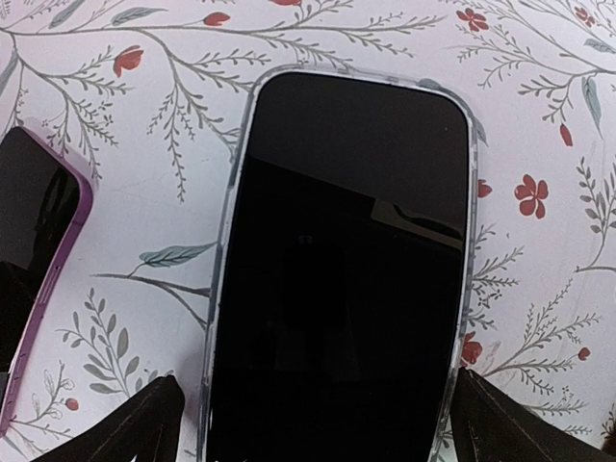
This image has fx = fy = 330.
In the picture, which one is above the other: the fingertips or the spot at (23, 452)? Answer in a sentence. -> The fingertips appear above the spot at (23, 452) in the picture.
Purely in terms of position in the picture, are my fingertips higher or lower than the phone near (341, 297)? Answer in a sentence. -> The fingertips are lower in the picture.
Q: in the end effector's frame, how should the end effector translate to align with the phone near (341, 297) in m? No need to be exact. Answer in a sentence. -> Shift 0.01 metres to the right and 0.03 metres up.
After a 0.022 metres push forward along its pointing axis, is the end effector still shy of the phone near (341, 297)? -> No
